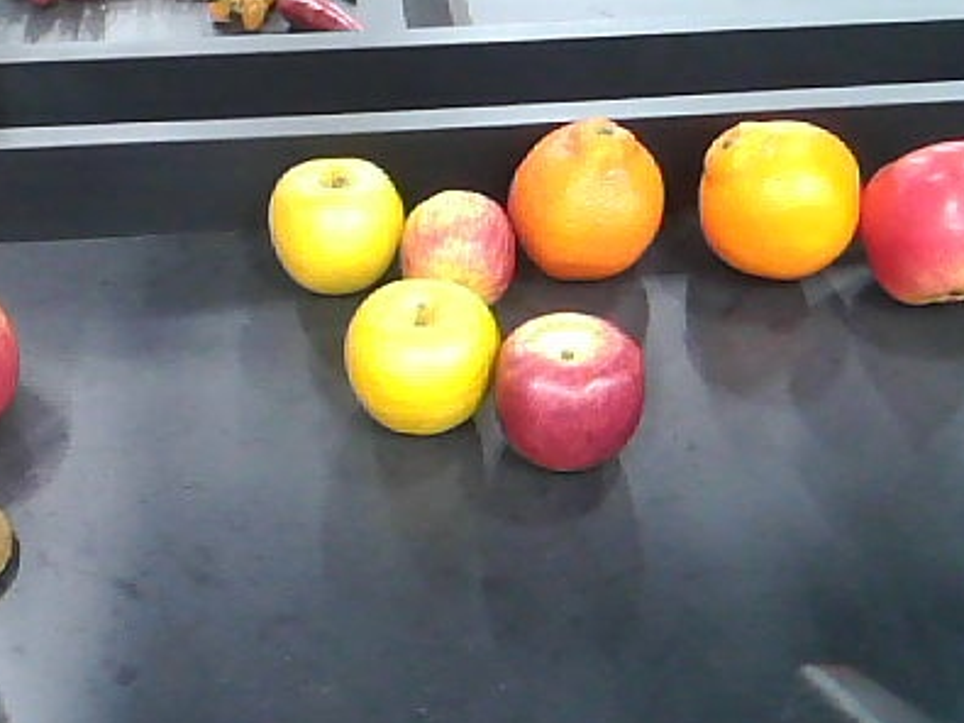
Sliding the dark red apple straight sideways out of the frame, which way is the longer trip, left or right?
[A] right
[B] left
[B] left
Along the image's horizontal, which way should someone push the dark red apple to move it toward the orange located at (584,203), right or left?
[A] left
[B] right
[A] left
